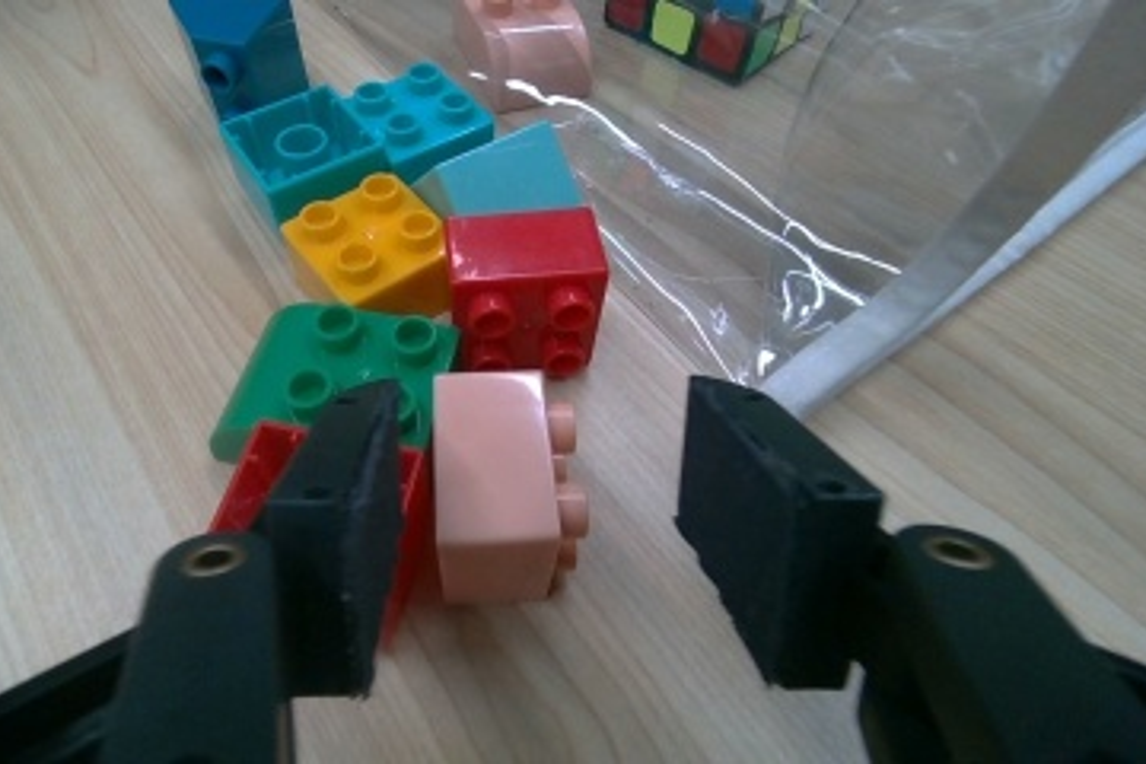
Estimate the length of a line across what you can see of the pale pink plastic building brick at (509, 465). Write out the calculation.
Actual size ≈ 4.0 cm
Edges: (505, 373), (515, 599)
Apparent size = sqrt((515 - 505)^2 + (599 - 373)^2) = 226 px
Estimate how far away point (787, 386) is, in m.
0.146
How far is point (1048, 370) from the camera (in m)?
0.161
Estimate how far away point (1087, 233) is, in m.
0.186
